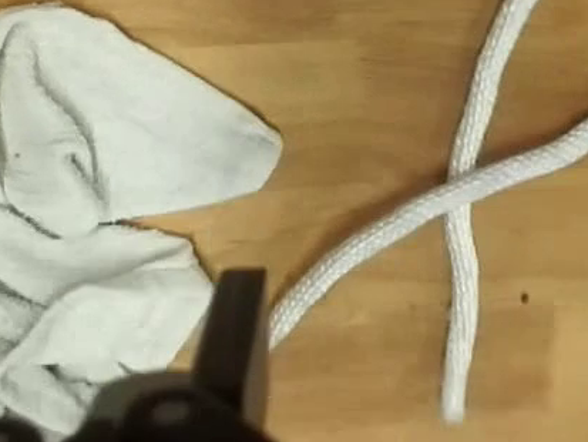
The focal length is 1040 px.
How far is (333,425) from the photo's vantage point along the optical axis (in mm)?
608

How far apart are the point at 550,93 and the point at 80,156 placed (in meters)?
0.232

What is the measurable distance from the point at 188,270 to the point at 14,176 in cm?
9.9

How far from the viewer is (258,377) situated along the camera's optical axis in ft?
0.450

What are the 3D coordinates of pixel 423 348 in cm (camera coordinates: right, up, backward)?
(7.3, -7.1, -58.7)

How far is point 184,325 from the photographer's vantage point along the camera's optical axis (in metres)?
0.552

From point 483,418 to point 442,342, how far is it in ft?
0.196

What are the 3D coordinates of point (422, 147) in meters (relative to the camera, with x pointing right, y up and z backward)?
(0.065, 0.037, -0.526)

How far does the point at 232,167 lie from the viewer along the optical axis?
0.516 m

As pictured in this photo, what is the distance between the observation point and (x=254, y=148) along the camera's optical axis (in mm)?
512

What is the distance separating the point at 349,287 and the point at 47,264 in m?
0.157

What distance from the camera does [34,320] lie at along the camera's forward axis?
532 millimetres

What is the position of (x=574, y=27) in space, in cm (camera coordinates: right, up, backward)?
(13.8, 9.5, -50.1)

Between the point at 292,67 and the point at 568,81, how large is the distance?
0.139 meters

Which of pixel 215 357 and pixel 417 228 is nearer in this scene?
pixel 215 357

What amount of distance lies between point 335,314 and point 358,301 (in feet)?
0.047

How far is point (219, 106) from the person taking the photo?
0.504 meters

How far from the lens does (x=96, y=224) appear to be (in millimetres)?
514

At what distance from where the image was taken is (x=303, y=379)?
1.944ft
